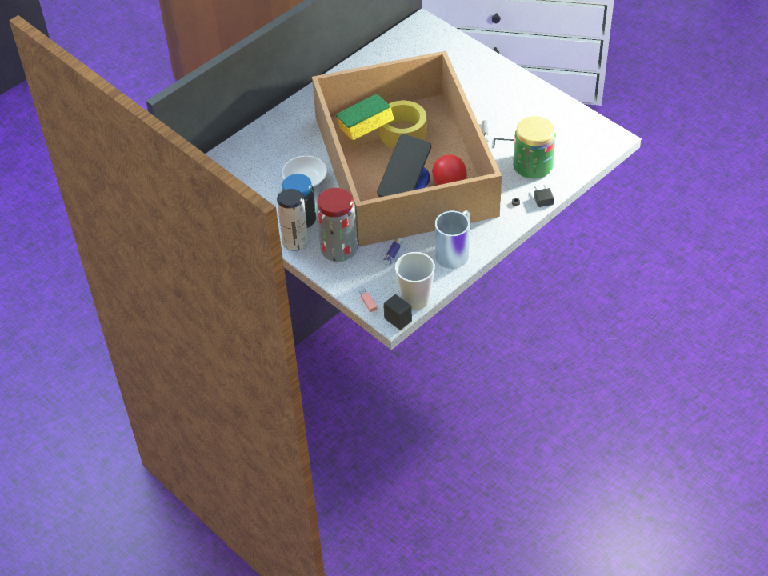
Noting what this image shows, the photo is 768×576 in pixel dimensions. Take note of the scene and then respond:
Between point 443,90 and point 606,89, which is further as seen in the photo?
point 606,89

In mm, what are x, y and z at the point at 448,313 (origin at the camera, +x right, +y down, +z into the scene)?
(177, 69, 3822)

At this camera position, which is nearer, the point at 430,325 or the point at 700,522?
the point at 700,522

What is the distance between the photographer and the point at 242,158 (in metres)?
3.003

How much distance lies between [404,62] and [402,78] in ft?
0.139

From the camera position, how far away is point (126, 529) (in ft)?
11.200

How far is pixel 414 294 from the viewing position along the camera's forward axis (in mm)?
2668

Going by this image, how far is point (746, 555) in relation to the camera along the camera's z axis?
130.41 inches

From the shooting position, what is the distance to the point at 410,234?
2840 mm

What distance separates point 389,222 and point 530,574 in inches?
39.86

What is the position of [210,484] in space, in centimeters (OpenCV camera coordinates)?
(-39.7, 45.0, 318.1)

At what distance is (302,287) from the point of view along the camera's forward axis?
362.5 centimetres

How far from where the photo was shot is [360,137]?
3.031 m

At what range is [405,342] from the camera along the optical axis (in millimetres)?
3762

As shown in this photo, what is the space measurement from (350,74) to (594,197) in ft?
4.290

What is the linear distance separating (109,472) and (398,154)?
1.218 m

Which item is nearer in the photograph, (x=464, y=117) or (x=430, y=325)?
(x=464, y=117)
